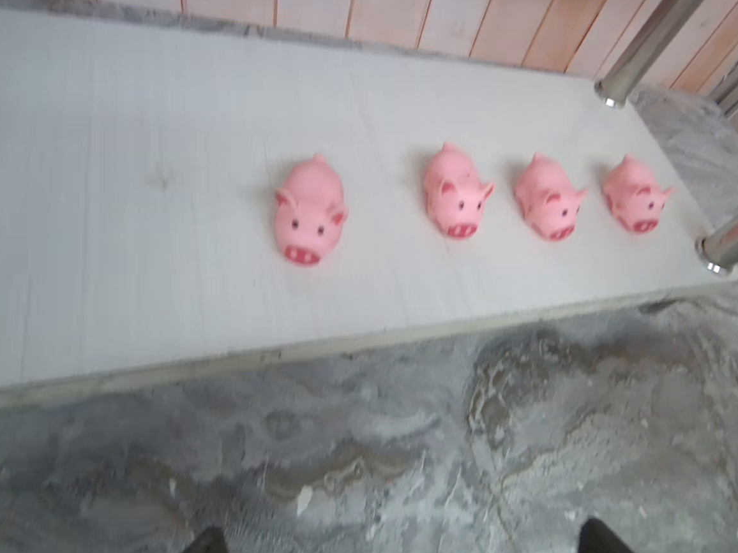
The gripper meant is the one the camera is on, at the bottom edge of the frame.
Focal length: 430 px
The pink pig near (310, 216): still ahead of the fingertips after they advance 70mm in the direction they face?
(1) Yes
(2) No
(1)
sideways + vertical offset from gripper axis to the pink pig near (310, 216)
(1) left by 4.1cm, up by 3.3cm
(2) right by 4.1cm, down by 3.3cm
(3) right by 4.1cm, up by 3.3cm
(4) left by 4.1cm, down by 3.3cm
(1)
